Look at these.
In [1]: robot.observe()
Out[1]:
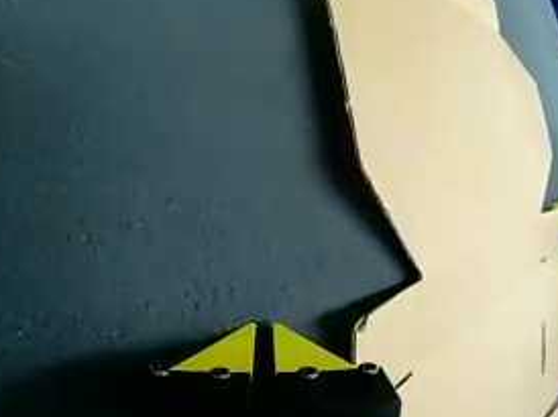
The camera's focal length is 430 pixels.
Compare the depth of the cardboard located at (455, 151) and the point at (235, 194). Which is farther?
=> the cardboard located at (455, 151)
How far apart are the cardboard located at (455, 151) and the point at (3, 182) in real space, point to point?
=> 173 millimeters
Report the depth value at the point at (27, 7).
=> 74 millimeters
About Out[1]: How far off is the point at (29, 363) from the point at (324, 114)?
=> 106 millimeters
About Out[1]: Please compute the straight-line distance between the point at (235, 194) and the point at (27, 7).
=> 67 millimeters
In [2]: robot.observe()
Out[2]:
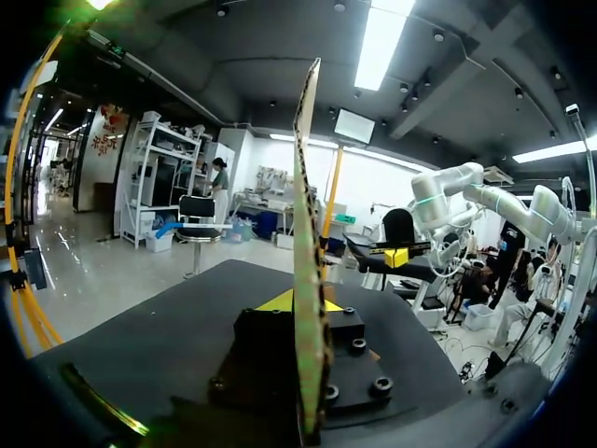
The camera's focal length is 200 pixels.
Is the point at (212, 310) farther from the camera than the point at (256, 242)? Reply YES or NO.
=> NO
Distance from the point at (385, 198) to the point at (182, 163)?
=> 4581 millimeters
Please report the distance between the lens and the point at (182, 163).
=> 3169 millimeters
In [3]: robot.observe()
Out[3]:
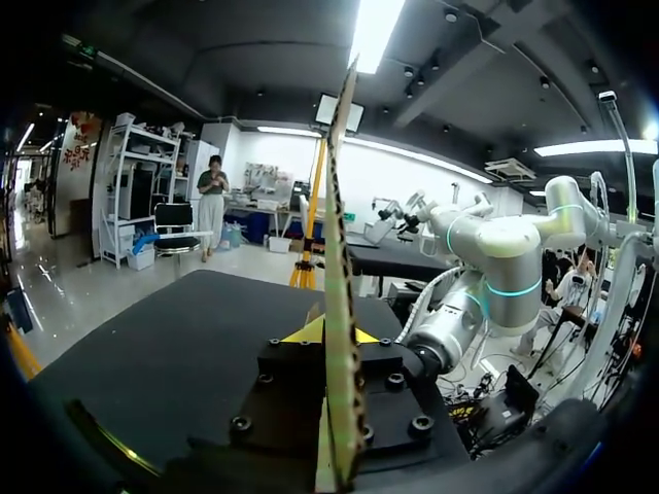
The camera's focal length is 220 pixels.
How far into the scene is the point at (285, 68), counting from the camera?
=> 2891 millimeters
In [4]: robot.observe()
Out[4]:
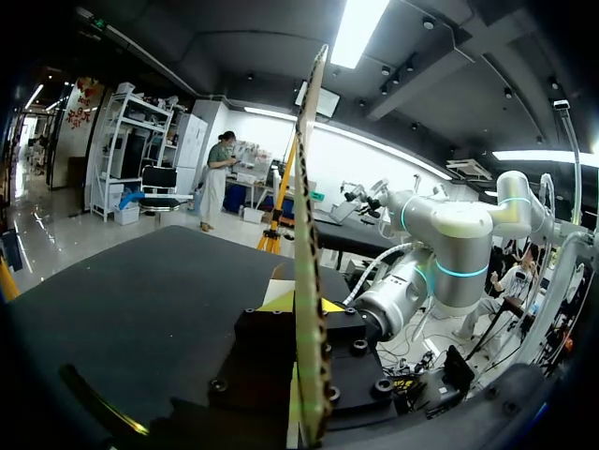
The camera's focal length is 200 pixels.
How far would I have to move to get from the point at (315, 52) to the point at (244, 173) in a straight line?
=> 3172 millimeters
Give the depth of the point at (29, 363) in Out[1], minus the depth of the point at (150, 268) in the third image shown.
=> -1961 millimeters
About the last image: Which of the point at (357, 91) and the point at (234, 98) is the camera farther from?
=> the point at (234, 98)
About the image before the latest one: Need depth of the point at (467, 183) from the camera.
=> 4791 millimeters
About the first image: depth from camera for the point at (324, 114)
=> 132 millimeters
